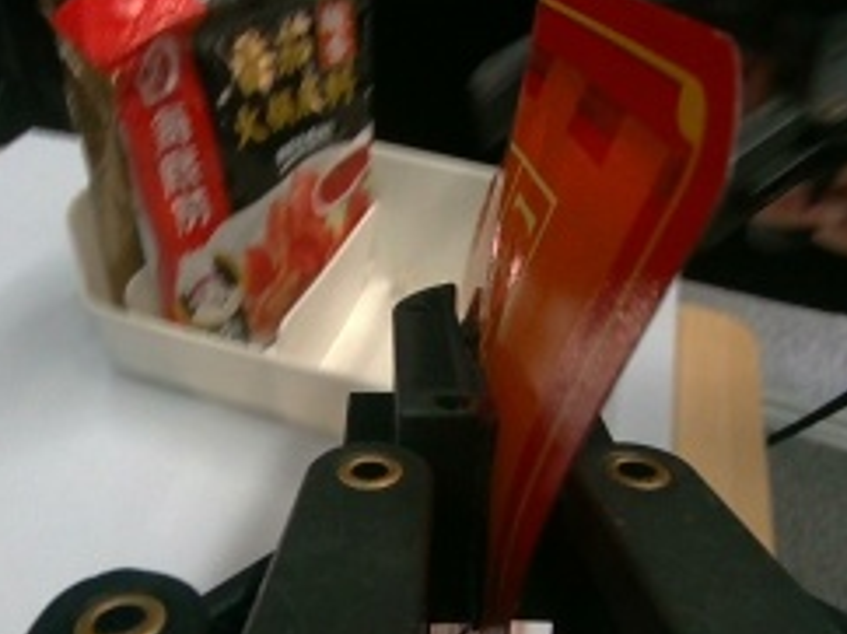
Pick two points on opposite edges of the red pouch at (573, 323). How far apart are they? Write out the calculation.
Real size ≈ 6.2 cm
Opposite edges: (500, 621), (652, 5)
Apparent size = sqrt((652 - 500)^2 + (621 - 5)^2) = 634 px
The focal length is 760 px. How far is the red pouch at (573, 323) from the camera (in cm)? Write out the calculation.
Distance from the camera = focal length * real size / apparent size = 760 * 6.2 / 634 = 7.4 cm
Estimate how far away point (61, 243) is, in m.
0.49
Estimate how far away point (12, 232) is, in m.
0.49
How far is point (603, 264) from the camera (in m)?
0.07
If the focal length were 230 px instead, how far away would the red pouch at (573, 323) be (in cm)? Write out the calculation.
Distance from the camera = focal length * real size / apparent size = 230 * 6.2 / 634 = 2.2 cm
